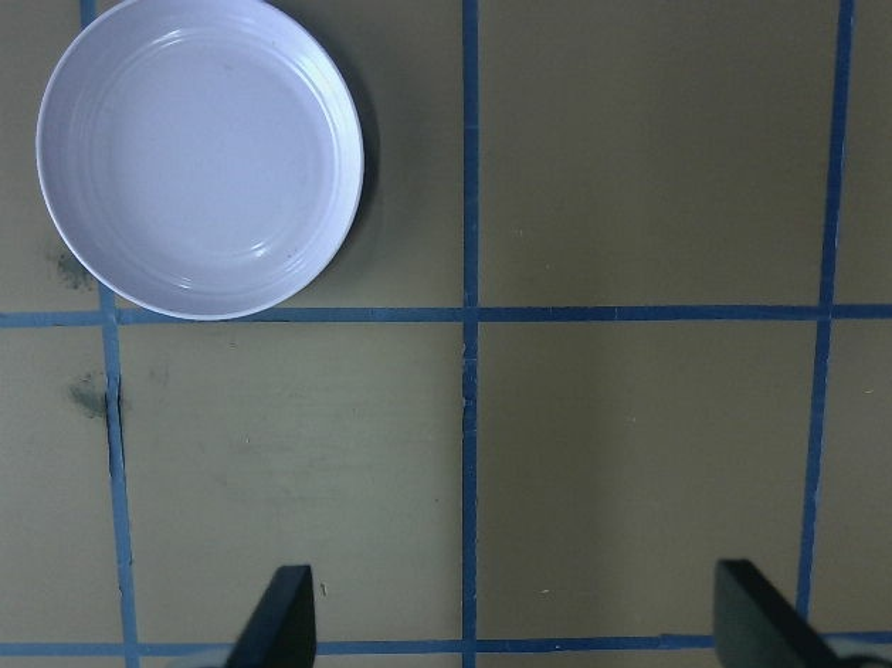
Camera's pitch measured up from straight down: 7°
